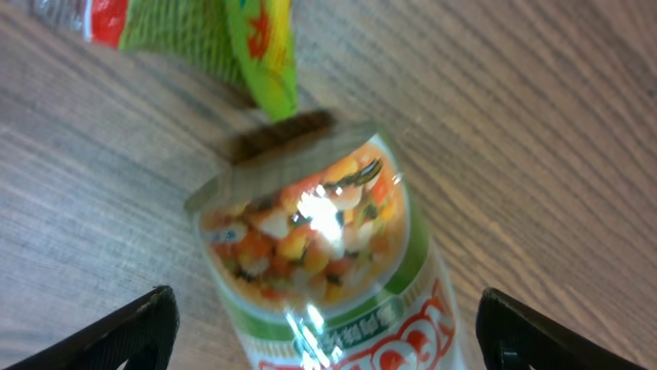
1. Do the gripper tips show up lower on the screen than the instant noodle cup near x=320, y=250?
Yes.
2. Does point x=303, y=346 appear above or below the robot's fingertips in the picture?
Below.
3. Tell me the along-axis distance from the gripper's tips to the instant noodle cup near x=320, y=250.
Approximately 0.6 centimeters.
